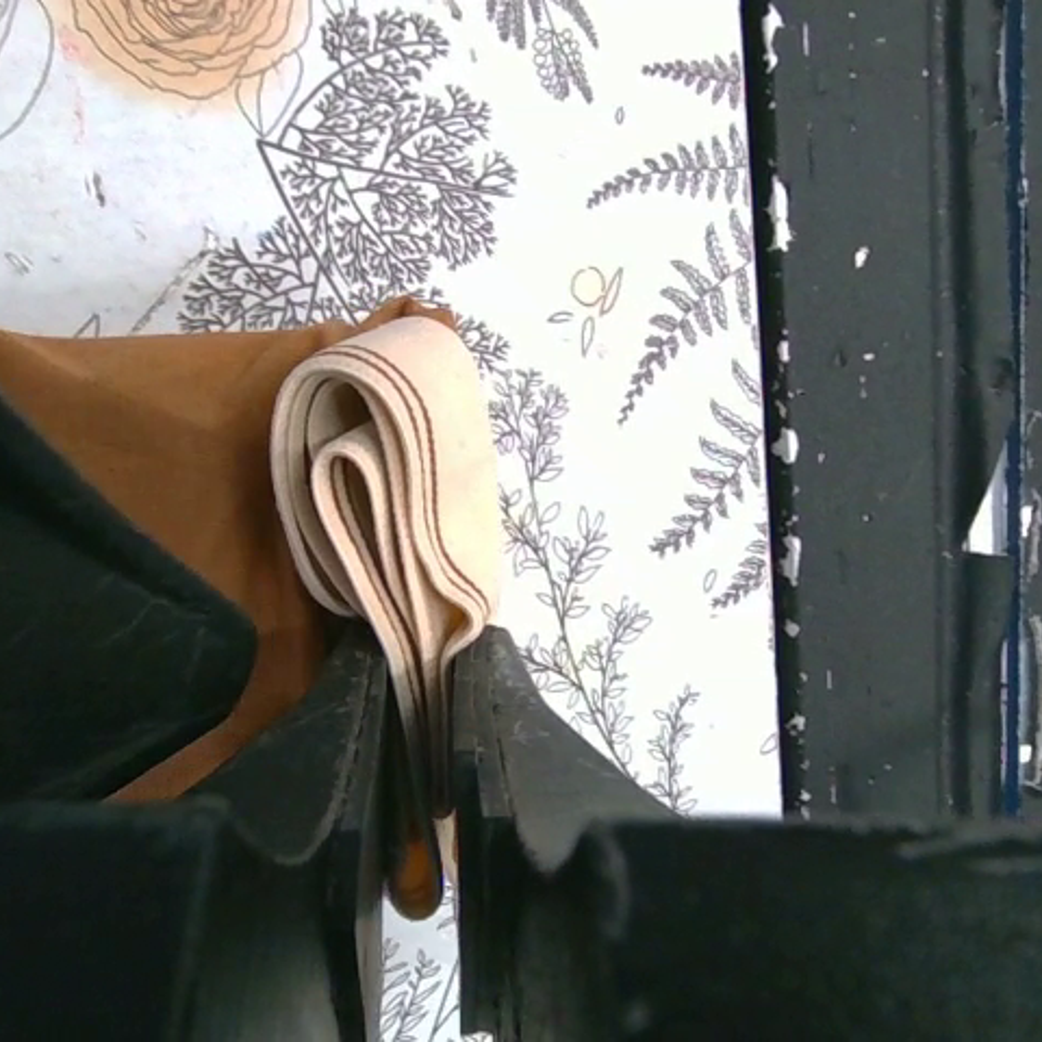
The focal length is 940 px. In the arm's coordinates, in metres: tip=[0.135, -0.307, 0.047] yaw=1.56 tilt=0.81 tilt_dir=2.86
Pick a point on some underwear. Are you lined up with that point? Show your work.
Underwear: pixel (155, 433)
Going straight down, the gripper lands at: (388, 608)
Gap right in the image ≈ -0.042 m
Gap up in the image ≈ 0.035 m
Image right, in the arm's axes = (cos(yaw), sin(yaw)) = (cos(1.56), sin(1.56)) = (0.011, 1.000)
Image up, in the arm's axes = (-sin(yaw), cos(yaw)) = (-1.000, 0.011)
Move = gap right × image right + gap up × image up = -0.042 × (0.011, 1.000) + 0.035 × (-1.000, 0.011) = (-0.035, -0.042) m
Target = tip + move = (0.135, -0.307) + (-0.035, -0.042) = (0.100, -0.349) m
Distance to move = √((-0.035)² + (-0.042)²) = 0.055 m
Lined up (within 0.02 m)? 0.055 ≥ 0.02, so no
